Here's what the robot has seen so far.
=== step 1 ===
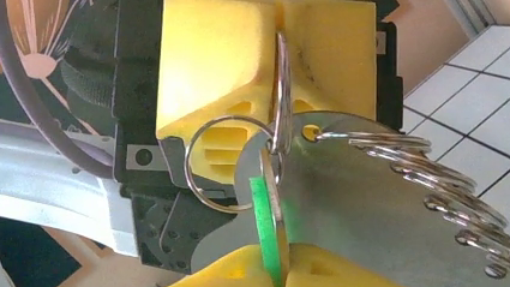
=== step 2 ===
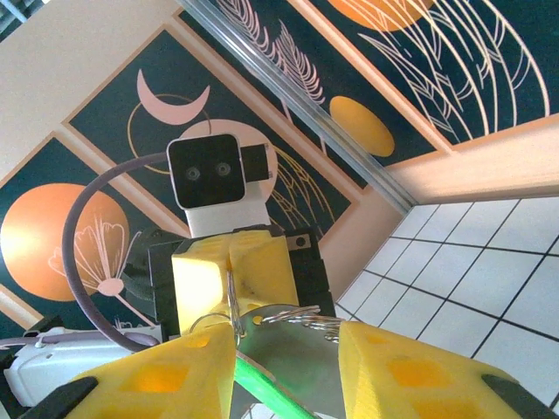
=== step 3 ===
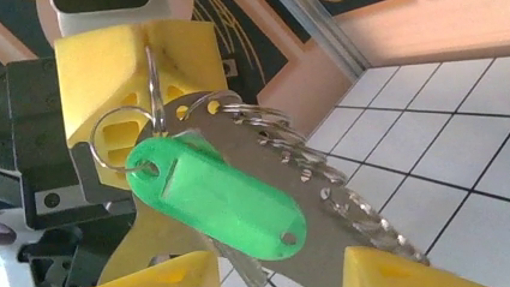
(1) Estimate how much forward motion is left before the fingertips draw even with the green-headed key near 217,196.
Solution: Approximately 0.029 m
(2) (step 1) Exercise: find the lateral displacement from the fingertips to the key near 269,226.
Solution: 0.002 m to the left
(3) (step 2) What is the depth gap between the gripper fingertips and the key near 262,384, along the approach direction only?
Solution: Approximately 0.005 m
